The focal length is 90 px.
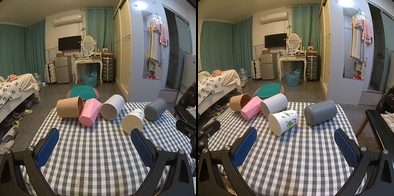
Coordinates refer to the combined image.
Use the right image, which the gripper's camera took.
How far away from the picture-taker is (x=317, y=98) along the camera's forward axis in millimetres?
1593

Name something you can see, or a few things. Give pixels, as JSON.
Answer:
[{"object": "black chair", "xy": [386, 135]}]

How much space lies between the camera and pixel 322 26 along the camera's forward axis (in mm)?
1724

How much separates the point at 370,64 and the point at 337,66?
602 mm

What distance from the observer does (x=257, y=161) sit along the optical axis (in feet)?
0.589

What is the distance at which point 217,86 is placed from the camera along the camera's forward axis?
3.343 ft

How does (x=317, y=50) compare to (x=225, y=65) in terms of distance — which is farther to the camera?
(x=225, y=65)

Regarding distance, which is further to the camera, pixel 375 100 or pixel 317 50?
pixel 317 50

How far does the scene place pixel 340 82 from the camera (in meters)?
1.256

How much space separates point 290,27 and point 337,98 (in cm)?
244.9

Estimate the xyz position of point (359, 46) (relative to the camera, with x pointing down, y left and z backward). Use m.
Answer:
(-0.703, -0.850, -0.906)

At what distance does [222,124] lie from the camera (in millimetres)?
294

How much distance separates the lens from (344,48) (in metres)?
1.028

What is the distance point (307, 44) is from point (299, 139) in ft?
8.942

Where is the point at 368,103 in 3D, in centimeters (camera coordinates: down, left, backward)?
(8.4, -134.2, -133.0)

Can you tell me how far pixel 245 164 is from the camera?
164 mm

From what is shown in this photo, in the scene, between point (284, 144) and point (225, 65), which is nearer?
point (284, 144)

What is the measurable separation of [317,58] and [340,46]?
1.217 meters
